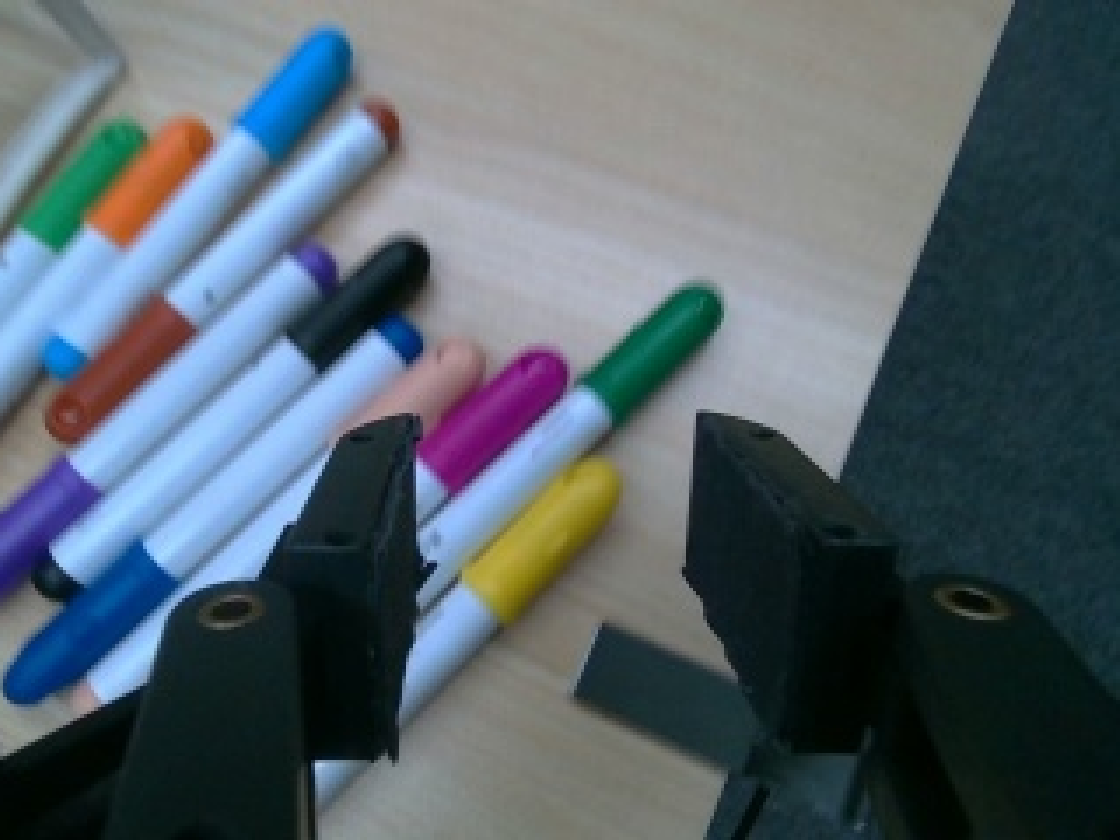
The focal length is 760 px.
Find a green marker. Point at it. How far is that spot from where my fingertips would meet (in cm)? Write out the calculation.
Where the fingertips would meet: pixel (552, 464), depth ≈ 11.2 cm
Green marker: pixel (635, 369), depth ≈ 20.3 cm
Forward = object depth − fingertip depth = 20.3 − 11.2 = 9.1 cm
Right of the fingertips ≈ 2.9 cm
Down from the fingertips ≈ -2.0 cm
Total distance = √(forward² + right² + down²) = √(9.1² + 2.9² + (-2.0)²) = 9.8 cm
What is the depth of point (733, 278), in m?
0.224
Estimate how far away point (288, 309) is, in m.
0.214
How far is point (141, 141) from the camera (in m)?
0.233
